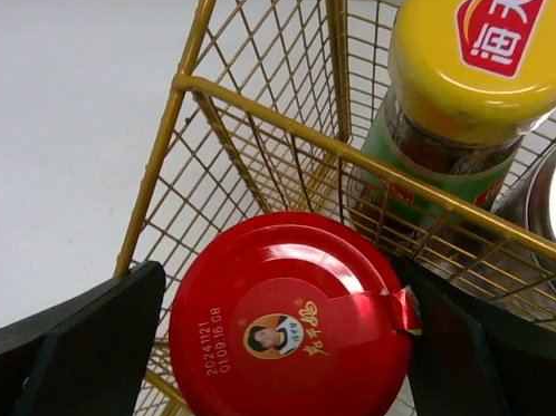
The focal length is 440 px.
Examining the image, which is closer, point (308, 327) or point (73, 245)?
point (308, 327)

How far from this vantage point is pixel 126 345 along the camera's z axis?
119 millimetres

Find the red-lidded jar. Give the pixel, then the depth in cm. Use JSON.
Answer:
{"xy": [289, 335], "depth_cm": 11.5}

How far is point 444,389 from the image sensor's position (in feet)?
0.317

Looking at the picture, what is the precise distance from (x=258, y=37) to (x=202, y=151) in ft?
0.355

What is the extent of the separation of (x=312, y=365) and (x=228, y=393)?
2.3cm

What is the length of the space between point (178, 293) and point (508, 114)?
9.6cm

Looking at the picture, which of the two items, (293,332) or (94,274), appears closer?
(293,332)

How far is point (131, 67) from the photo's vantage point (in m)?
0.376

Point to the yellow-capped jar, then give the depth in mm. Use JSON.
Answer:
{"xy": [490, 40], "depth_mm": 70}

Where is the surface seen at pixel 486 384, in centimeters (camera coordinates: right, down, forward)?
(3.7, 3.1, 7.6)

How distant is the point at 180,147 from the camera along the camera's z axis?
34.3 cm

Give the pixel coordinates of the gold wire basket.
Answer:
(268, 107)

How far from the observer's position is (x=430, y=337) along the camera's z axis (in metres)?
0.107

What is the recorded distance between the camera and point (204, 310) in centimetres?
12.2

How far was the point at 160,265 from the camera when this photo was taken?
148 mm

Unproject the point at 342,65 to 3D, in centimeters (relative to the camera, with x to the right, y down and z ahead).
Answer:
(3.0, -6.6, 20.3)

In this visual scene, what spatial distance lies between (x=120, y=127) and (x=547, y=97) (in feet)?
1.113

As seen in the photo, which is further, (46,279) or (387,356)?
(46,279)

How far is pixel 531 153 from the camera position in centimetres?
28.5
